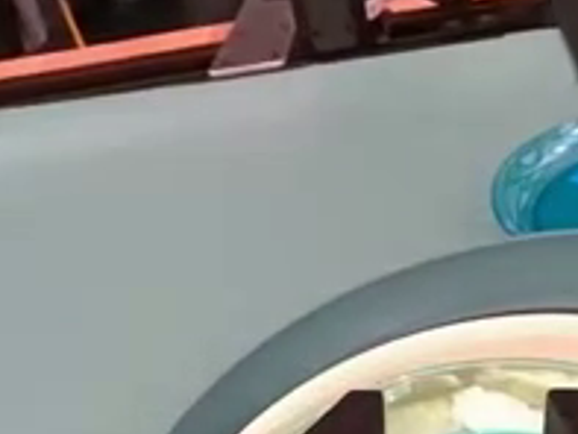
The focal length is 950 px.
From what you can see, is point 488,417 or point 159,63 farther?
point 159,63

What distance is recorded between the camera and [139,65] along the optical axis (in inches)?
27.31

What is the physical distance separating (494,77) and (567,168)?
0.511ft

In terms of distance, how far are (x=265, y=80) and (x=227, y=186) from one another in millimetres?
137

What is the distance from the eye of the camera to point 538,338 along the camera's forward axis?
0.277 m

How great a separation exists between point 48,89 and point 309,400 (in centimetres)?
48.4

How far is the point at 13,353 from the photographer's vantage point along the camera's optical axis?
429 mm

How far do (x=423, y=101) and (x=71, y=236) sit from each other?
211 mm

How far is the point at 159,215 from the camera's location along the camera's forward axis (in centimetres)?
50.7

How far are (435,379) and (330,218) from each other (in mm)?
199

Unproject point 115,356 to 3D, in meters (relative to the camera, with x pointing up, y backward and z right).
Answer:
(-0.060, -0.411, -0.073)

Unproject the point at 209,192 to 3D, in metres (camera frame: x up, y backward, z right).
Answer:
(0.013, -0.516, -0.041)

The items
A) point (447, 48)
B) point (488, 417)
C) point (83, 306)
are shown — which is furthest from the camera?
point (447, 48)

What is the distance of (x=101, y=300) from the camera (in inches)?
17.72

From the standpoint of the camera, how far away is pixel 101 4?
3082mm

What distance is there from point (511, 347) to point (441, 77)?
325 mm

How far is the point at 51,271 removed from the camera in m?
0.485

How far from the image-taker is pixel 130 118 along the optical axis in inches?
24.51

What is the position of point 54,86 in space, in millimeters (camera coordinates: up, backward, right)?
(93, -703, -166)

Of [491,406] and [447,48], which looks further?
[447,48]

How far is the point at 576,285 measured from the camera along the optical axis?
0.990 feet

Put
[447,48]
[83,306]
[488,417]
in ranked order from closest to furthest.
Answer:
1. [488,417]
2. [83,306]
3. [447,48]
